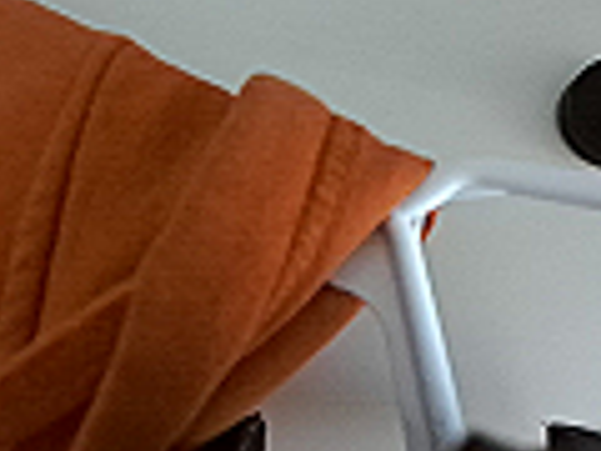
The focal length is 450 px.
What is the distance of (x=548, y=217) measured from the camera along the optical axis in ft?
0.53

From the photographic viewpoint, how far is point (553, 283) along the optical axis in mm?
156

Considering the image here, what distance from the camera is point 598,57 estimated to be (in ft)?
0.58

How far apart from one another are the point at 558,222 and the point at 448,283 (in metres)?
0.05

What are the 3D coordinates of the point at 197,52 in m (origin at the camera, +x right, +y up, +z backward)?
(-0.045, 0.077, -0.204)

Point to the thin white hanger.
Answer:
[418, 308]

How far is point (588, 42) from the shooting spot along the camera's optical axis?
18.1 cm

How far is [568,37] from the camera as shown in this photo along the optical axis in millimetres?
182

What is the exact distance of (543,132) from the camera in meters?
0.17

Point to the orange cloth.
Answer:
(92, 248)

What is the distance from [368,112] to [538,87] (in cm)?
6.9

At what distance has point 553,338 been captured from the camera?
152 mm

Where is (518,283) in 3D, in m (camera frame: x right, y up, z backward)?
(0.079, -0.021, -0.158)

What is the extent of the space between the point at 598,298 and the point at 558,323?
0.02 m

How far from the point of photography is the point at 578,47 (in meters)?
0.18
